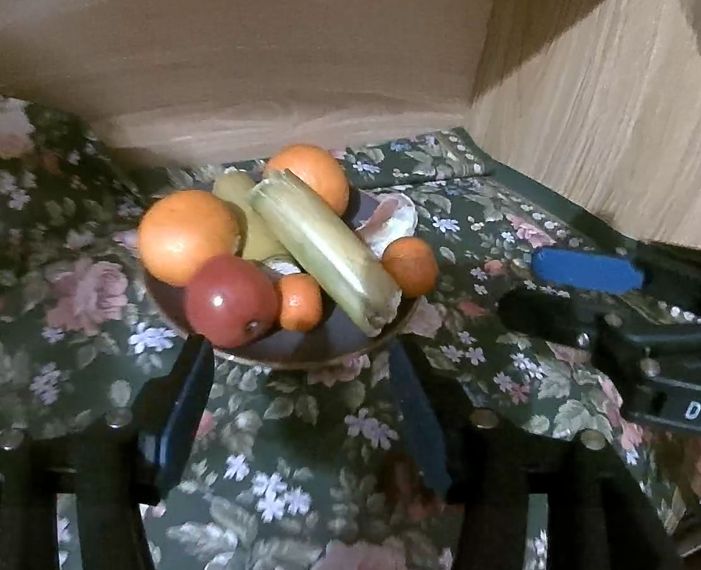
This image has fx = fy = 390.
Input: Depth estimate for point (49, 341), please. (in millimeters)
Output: 184 millimeters.
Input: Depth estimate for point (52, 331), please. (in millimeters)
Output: 188 millimeters.
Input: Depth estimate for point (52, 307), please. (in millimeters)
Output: 196 millimeters.
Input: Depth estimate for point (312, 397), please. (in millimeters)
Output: 208 millimeters.
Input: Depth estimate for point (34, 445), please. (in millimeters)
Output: 59 millimeters.
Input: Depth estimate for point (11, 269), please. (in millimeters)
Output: 198 millimeters.
